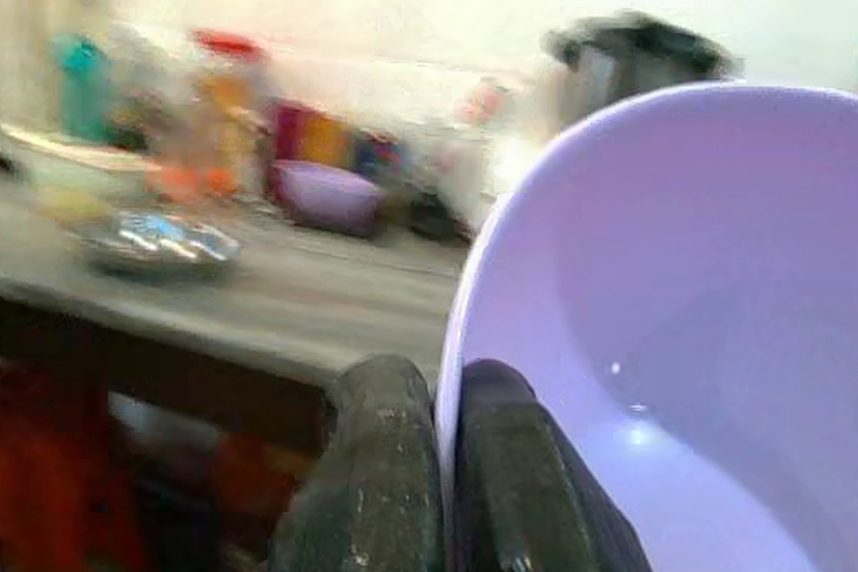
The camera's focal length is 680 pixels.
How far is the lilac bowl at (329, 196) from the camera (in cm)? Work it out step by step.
Physical size: about 14.8 cm
Opposite edges: (280, 187), (378, 206)
Size in the image = sqrt((378 - 280)^2 + (206 - 187)^2) = 100 px
Depth = focal length * physical size / size in the image = 680 * 14.8 / 100 = 100.6 cm
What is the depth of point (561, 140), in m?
0.095
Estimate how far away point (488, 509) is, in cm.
6.5
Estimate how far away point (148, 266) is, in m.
0.589
